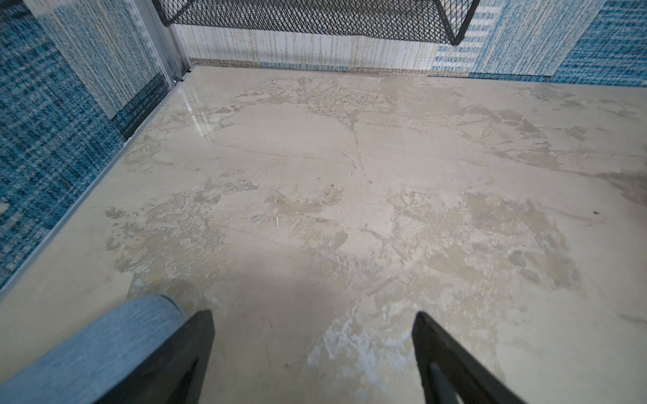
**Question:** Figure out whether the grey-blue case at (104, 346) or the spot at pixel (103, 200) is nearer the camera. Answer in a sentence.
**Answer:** When the spot at pixel (103, 200) and the grey-blue case at (104, 346) are compared by distance to the camera, the closer is the grey-blue case at (104, 346).

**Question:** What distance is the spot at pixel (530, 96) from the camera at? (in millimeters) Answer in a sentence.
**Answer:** In camera coordinates, the spot at pixel (530, 96) has a depth of 318 millimeters.

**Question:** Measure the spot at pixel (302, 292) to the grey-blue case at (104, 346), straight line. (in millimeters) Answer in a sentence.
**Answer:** The grey-blue case at (104, 346) lies at a distance from the spot at pixel (302, 292) of about 111 millimeters.

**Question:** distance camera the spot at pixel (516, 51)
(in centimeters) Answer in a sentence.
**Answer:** The distance between the lens and the spot at pixel (516, 51) is 35.6 centimeters.

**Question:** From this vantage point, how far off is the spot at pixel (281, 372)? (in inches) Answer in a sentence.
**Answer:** The depth of the spot at pixel (281, 372) is 5.4 inches.

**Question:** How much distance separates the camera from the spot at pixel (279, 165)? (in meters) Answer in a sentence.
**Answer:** From where the picture was taken, the spot at pixel (279, 165) is about 0.240 meters away.

